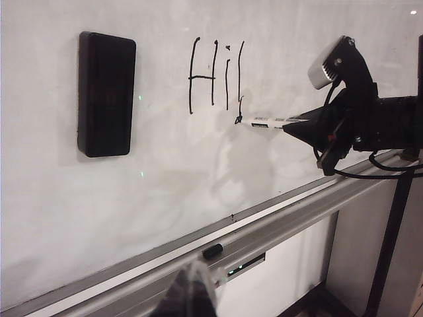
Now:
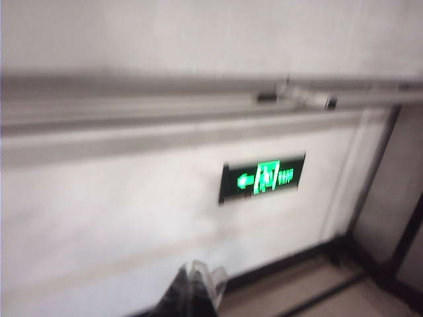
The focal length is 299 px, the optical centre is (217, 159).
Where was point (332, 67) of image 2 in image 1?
[275, 193]
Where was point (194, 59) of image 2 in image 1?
[131, 248]
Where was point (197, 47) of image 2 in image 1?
[133, 238]
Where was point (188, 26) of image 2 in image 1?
[119, 226]
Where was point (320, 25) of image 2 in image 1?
[256, 168]
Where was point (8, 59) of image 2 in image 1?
out of view
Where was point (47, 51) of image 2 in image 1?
out of view
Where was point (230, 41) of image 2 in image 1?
[168, 218]
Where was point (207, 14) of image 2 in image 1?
[138, 208]
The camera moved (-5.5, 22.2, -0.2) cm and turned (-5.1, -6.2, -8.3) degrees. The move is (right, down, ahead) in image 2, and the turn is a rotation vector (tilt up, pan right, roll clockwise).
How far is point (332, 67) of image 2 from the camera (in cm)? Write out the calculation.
Match in image 1: (275, 193)
Lens distortion: small
With the camera's turn undone = (275, 193) rotated by (5.1, 6.2, 8.3) degrees = (305, 177)
Shift in y = 177 − 67 = 110 px
Pixels from centre = 177 − 159 = 18 px
Depth = (focal length × move down − pixels from centre × move ahead) ÷ shift = (299 × 22.2 − 18 × (-0.2)) ÷ 110 = (6637.8 − (-3.6)) ÷ 110 = 6641.4 ÷ 110 = 60.4 cm
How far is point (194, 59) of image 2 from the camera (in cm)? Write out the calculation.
Match in image 1: (131, 248)
Lens distortion: small
With the camera's turn undone = (131, 248) rotated by (5.1, 6.2, 8.3) degrees = (157, 208)
Shift in y = 208 − 59 = 149 px
Pixels from centre = 208 − 159 = 49 px
Depth = (focal length × move down − pixels from centre × move ahead) ÷ shift = (299 × 22.2 − 49 × (-0.2)) ÷ 149 = (6637.8 − (-9.8)) ÷ 149 = 6647.6 ÷ 149 = 44.6 cm
